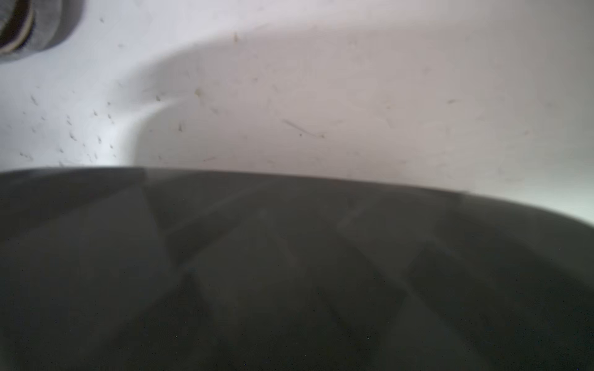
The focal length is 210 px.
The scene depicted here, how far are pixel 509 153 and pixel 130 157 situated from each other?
15.7 centimetres

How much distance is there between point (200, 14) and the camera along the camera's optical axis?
0.075 m

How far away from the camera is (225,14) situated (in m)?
0.074

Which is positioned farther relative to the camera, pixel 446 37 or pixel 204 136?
pixel 204 136

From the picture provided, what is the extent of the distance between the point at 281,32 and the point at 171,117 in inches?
2.19

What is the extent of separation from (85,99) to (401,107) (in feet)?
0.430

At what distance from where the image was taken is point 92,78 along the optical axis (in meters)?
0.087

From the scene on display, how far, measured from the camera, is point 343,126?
0.081 meters

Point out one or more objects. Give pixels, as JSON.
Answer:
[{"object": "lid", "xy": [289, 273]}]

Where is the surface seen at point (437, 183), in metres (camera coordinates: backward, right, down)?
(-0.084, 0.057, 0.000)

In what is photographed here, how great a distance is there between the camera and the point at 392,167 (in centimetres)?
8.4

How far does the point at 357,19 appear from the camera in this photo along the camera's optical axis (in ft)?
0.231

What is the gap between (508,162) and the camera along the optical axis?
0.256ft

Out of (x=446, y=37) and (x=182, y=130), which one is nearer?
(x=446, y=37)

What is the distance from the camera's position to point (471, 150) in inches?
3.08

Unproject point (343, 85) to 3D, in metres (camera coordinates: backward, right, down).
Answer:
(-0.077, 0.017, -0.034)
